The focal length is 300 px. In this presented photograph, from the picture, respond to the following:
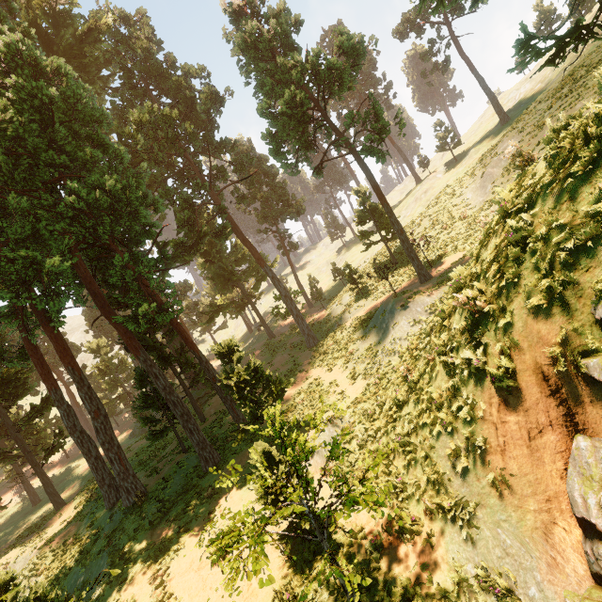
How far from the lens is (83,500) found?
23031mm

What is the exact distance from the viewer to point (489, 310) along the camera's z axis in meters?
6.88

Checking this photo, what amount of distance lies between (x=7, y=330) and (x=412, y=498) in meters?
57.7

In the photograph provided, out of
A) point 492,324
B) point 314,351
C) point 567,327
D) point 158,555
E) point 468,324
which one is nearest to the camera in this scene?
point 567,327

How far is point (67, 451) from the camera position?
49781 millimetres

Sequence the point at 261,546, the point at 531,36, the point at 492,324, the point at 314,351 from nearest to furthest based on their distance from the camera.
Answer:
the point at 261,546 → the point at 492,324 → the point at 531,36 → the point at 314,351

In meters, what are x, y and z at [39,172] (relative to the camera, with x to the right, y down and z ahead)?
(-13.84, -6.81, 15.96)

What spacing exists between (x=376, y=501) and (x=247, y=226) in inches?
3061

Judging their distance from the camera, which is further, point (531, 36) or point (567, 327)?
point (531, 36)

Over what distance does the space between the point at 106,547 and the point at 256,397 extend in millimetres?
10083

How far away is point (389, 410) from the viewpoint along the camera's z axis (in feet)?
39.4

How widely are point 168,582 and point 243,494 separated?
12.0 feet

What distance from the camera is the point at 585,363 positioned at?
464cm

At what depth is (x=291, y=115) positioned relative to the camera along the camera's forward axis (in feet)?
61.2

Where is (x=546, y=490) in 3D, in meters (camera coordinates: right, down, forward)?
(4.49, 3.47, 5.51)

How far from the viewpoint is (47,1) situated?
74.8 feet

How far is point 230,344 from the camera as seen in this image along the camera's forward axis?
570 inches

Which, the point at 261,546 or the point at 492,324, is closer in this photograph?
the point at 261,546

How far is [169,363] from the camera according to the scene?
23422 millimetres

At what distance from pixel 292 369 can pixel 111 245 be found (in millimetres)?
16068

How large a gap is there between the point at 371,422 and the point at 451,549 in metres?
5.79

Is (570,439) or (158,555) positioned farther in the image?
(158,555)

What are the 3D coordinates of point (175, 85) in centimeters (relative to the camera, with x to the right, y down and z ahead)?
(-1116, -1918, 2675)
